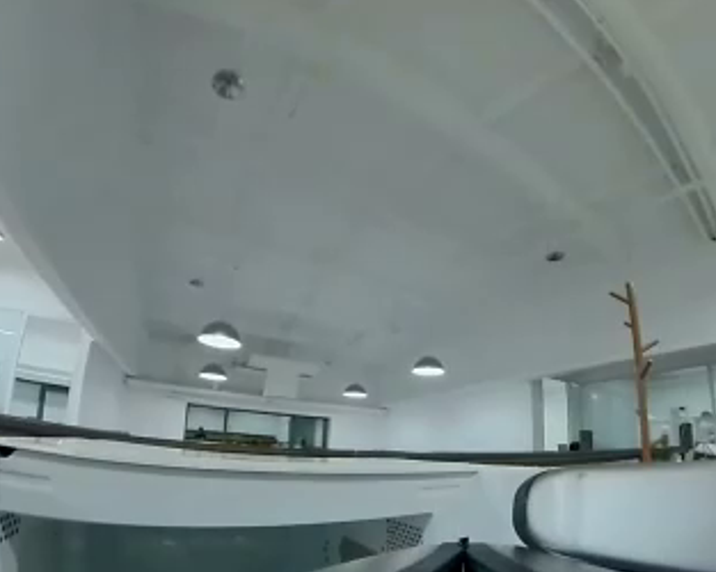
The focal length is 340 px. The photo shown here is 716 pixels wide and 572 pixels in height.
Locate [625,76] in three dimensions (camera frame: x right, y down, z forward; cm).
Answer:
(163.8, -155.2, 182.9)

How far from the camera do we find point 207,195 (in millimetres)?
3589

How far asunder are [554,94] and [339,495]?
3036 millimetres

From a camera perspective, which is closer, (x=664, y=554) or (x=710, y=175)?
(x=664, y=554)

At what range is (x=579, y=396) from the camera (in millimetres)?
4320

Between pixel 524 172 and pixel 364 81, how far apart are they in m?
1.59

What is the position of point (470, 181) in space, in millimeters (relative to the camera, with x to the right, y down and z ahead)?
(1016, -1029, 3243)

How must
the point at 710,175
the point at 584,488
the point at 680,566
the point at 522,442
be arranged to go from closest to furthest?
the point at 680,566 → the point at 584,488 → the point at 710,175 → the point at 522,442

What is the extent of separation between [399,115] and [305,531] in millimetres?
2975

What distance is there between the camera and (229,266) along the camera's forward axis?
14.851 ft

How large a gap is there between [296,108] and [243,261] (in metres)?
2.12

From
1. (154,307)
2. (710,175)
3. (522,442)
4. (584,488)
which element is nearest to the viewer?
(584,488)

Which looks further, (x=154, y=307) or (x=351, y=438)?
(x=351, y=438)

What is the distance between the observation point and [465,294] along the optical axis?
471.1 centimetres

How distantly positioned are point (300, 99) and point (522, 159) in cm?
190.0

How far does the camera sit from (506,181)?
3.14m

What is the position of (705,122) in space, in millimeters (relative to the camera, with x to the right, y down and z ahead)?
(2541, -1532, 1865)

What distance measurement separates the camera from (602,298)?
375.0 centimetres

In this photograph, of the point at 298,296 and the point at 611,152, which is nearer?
the point at 611,152

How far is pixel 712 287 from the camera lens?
8.550ft

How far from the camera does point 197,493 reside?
0.17 m

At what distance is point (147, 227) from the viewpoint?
389.2 centimetres

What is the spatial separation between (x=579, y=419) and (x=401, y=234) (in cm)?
377.3
